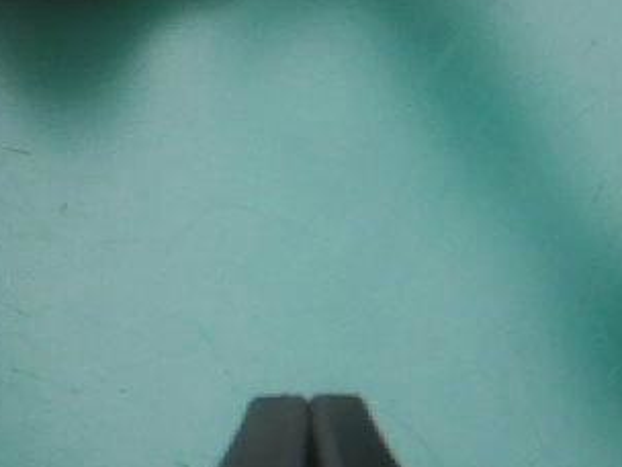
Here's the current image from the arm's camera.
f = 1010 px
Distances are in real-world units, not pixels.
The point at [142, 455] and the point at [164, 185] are 93 mm apart.
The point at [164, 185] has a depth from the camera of 355 mm.
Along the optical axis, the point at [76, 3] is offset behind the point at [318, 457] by 268 mm.
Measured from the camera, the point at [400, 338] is 360 mm away.
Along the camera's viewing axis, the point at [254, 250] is 356 mm out.
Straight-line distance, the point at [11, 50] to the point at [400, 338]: 171 mm.
